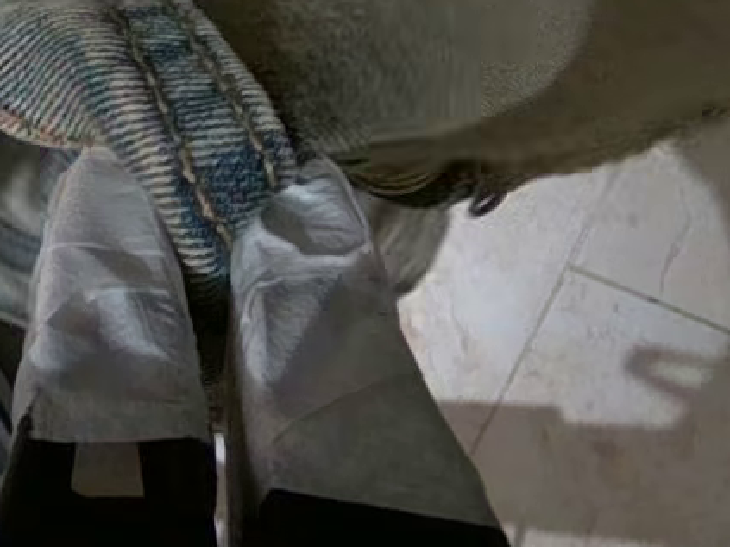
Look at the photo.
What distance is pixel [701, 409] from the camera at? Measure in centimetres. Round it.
Estimated at 85 cm.
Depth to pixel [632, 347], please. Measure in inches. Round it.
Around 33 in.
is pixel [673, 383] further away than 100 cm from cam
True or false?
False.
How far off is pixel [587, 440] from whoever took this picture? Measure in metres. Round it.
It's 0.86 m away.
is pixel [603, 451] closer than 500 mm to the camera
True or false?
False.
